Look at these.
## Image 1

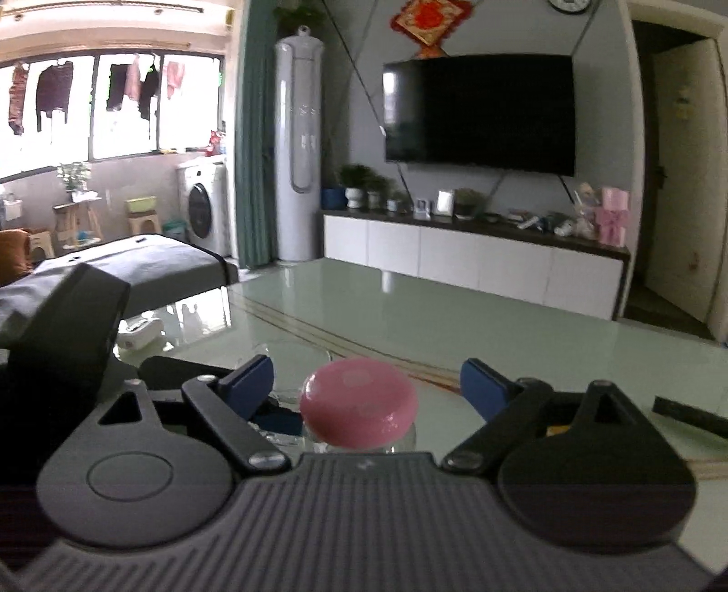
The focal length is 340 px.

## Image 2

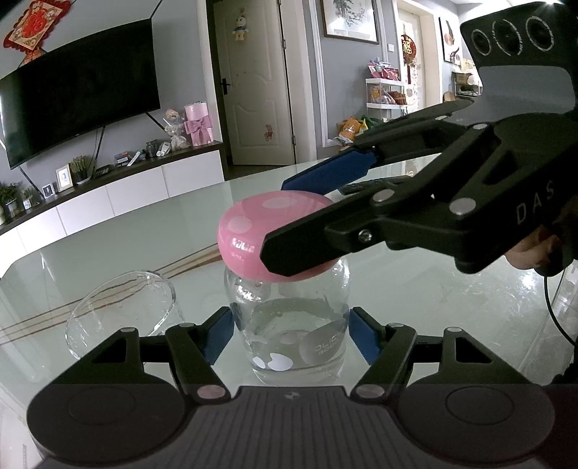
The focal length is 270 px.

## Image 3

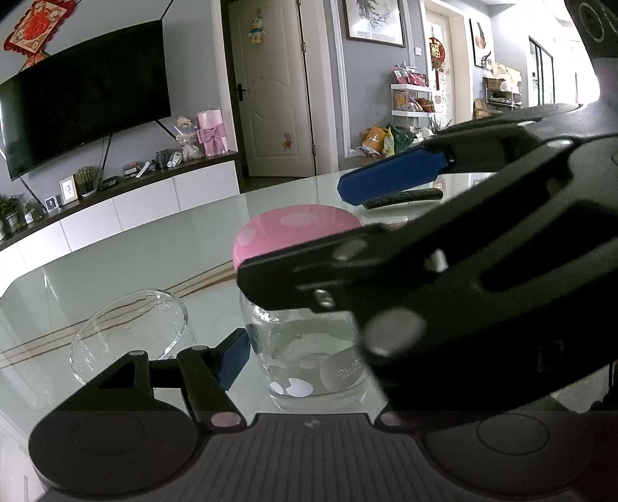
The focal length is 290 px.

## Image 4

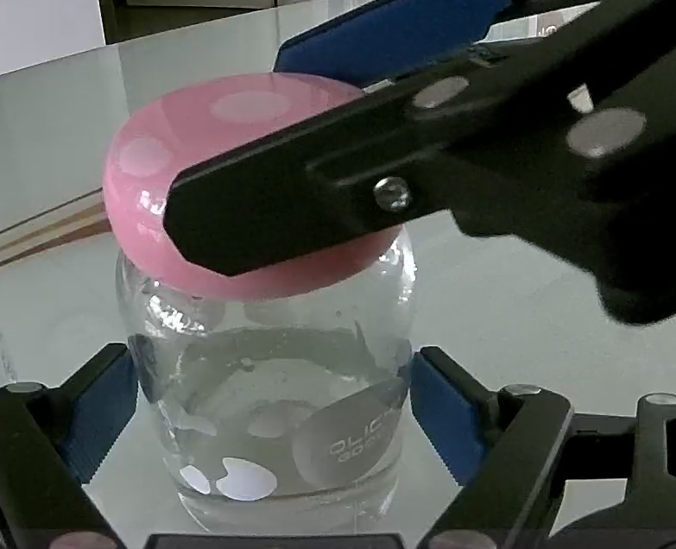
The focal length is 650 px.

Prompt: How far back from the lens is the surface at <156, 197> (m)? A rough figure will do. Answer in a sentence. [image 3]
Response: The surface at <156, 197> lies at roughly 1.4 m from the camera.

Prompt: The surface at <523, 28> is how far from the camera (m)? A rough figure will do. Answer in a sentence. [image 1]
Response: Along the camera's viewing axis, the surface at <523, 28> is 1.4 m out.

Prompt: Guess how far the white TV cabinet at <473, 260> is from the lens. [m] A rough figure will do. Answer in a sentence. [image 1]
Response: The depth of the white TV cabinet at <473, 260> is 1.7 m.

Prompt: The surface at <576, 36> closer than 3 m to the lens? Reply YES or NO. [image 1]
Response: YES

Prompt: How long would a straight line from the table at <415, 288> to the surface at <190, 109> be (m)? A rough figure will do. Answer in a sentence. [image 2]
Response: A string stretched from the table at <415, 288> to the surface at <190, 109> would measure 1.7 m.

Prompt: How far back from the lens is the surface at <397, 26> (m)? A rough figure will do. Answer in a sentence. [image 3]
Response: The range from the camera to the surface at <397, 26> is 1.8 m.

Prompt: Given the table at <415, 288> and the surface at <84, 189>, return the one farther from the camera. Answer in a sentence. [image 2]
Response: Given the table at <415, 288> and the surface at <84, 189>, the farther one from the lens is the surface at <84, 189>.

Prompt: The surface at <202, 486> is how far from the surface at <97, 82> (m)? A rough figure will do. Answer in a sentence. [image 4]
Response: The segment joining the surface at <97, 82> and the surface at <202, 486> has a length of 0.5 m.

